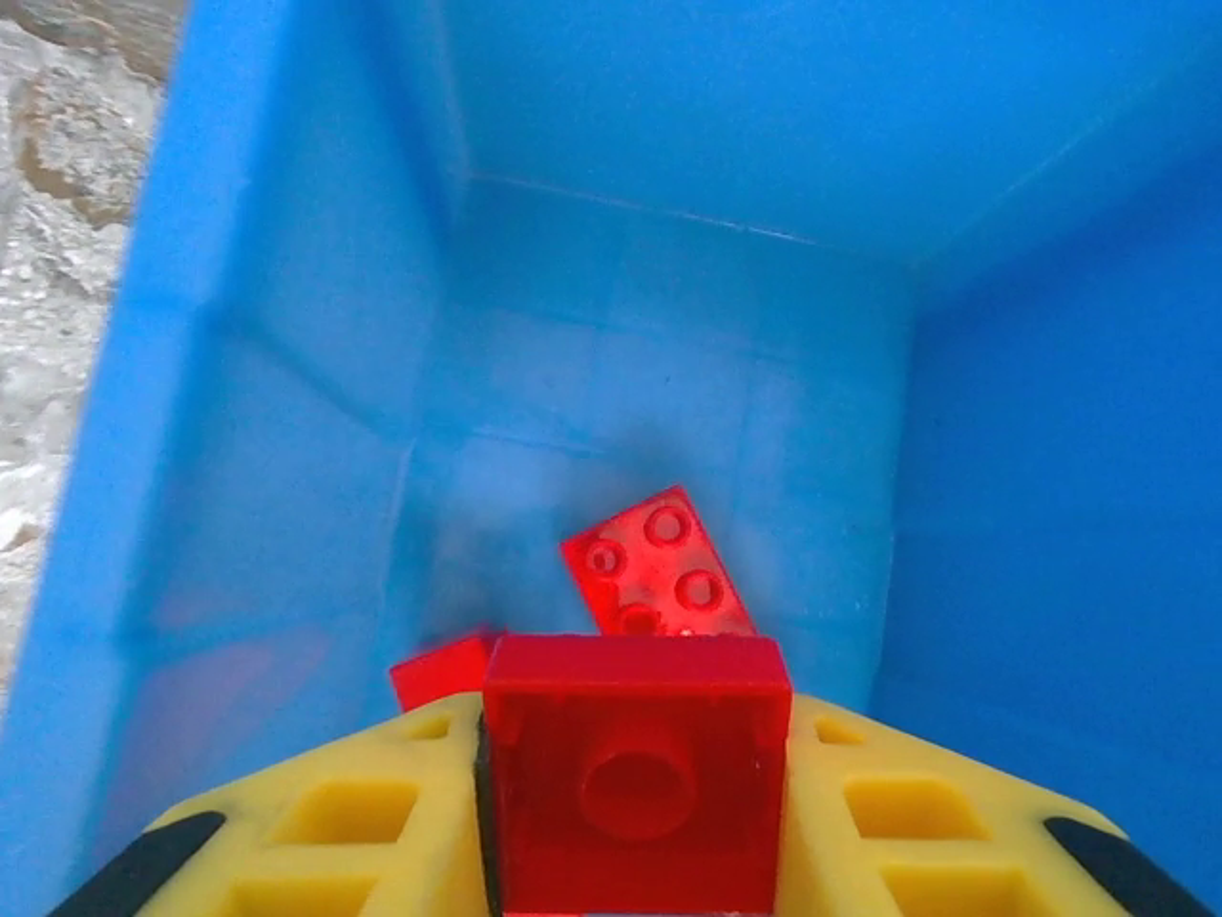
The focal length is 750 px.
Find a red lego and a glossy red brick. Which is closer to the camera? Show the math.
Red lego: pixel (638, 746), depth ≈ 7.3 cm
Glossy red brick: pixel (447, 669), depth ≈ 15.0 cm
Compare the depths: 7.3 < 15.0
Closer to the camera: red lego
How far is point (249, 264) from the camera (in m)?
0.086
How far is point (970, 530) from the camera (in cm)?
16.3
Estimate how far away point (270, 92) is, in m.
0.084
